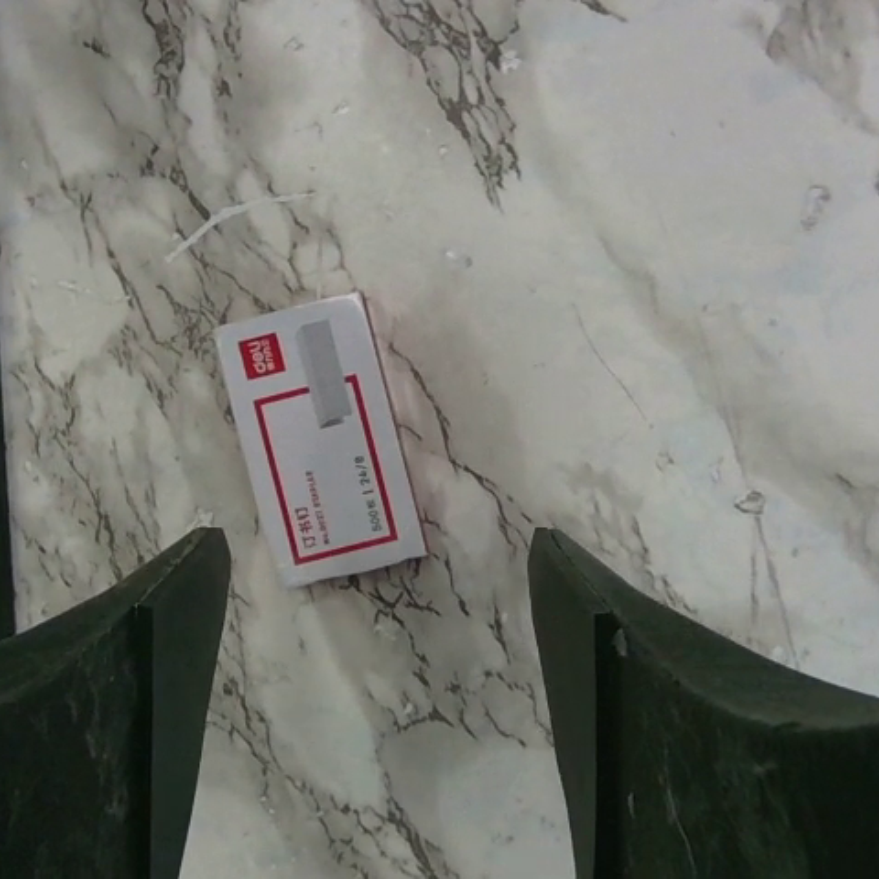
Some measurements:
Input: you're the gripper. is the white-and-red packet located at [299, 356] less than 5.5 cm from your fingertips?
Output: no
